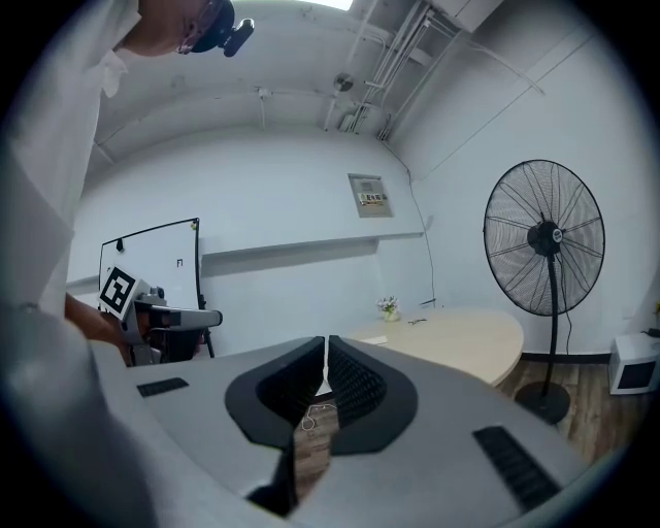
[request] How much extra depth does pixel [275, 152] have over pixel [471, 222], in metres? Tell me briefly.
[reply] Estimated 0.21 m.
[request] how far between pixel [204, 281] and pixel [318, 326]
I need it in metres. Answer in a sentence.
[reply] The distance is about 1.06 m.
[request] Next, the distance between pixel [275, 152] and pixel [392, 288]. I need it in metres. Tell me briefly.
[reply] About 1.87 m.
